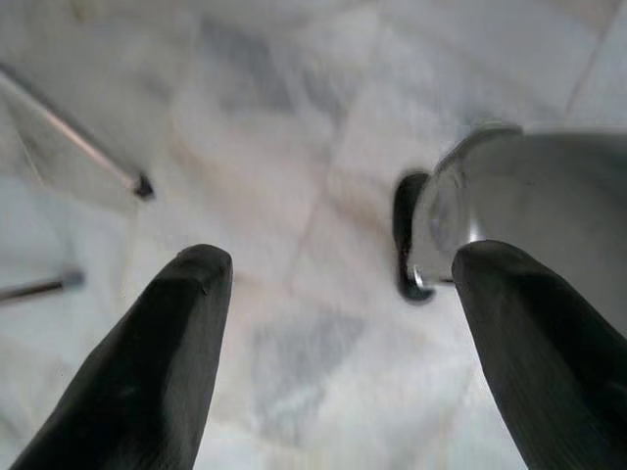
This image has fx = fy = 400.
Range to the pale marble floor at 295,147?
0.599 meters
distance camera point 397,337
0.610 meters
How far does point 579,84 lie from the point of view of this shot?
0.543 meters
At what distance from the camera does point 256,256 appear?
0.624 meters
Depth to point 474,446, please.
0.615 meters
